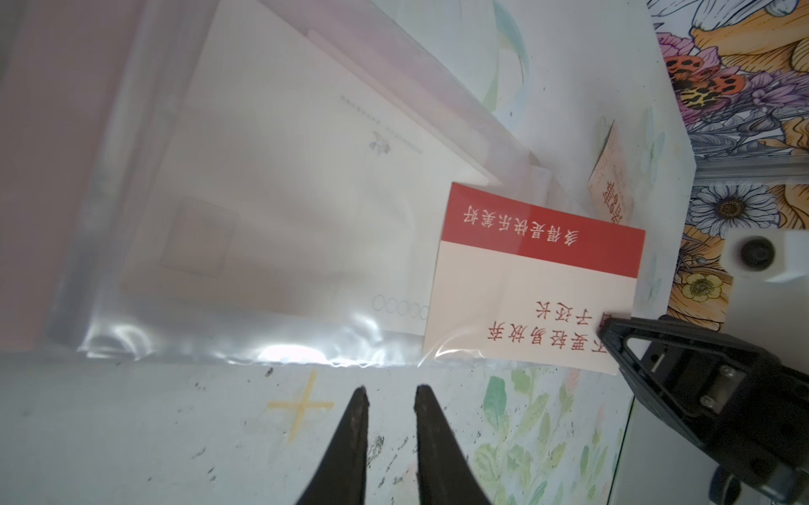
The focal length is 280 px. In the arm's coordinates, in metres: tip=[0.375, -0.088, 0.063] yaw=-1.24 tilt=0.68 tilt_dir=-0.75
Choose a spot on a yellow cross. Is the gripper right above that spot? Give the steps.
Yellow cross: pixel (304, 404)
Spot straight below the gripper: (337, 344)
Error right in the image ≈ -0.016 m
Error up in the image ≈ -0.027 m
Image right, in the arm's axes = (cos(yaw), sin(yaw)) = (cos(-1.24), sin(-1.24)) = (0.325, -0.946)
Image up, in the arm's axes = (-sin(yaw), cos(yaw)) = (0.946, 0.325)
Move = error right * image right + error up * image up = -0.016 * (0.325, -0.946) + (-0.027) * (0.946, 0.325) = (-0.031, 0.006) m
Goal = tip + move = (0.375, -0.088) + (-0.031, 0.006) = (0.344, -0.082) m
Distance to move = sqrt((-0.031)^2 + 0.006^2) = 0.032 m
Lined up (within 0.02 m)? 0.032 >= 0.02, so no
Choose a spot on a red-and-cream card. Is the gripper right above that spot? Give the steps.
Red-and-cream card: pixel (535, 269)
Spot straight below the gripper: (337, 344)
Error right in the image ≈ 0.126 m
Error up in the image ≈ 0.020 m
Image right, in the arm's axes = (cos(yaw), sin(yaw)) = (cos(-1.24), sin(-1.24)) = (0.325, -0.946)
Image up, in the arm's axes = (-sin(yaw), cos(yaw)) = (0.946, 0.325)
Move = error right * image right + error up * image up = 0.126 * (0.325, -0.946) + 0.020 * (0.946, 0.325) = (0.060, -0.113) m
Goal = tip + move = (0.375, -0.088) + (0.060, -0.113) = (0.435, -0.201) m
Distance to move = sqrt(0.060^2 + (-0.113)^2) = 0.128 m
Lined up (within 0.02 m)? 0.128 >= 0.02, so no
